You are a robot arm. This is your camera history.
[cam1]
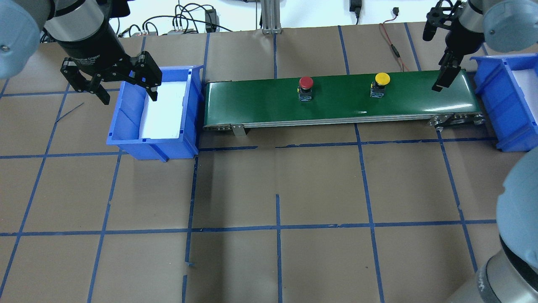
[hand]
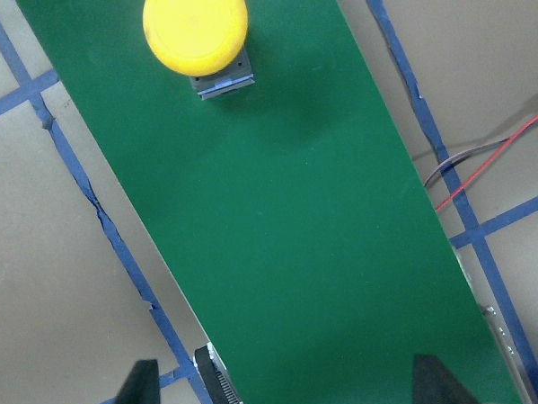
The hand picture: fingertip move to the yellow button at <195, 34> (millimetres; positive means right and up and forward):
[-33, 125, 8]
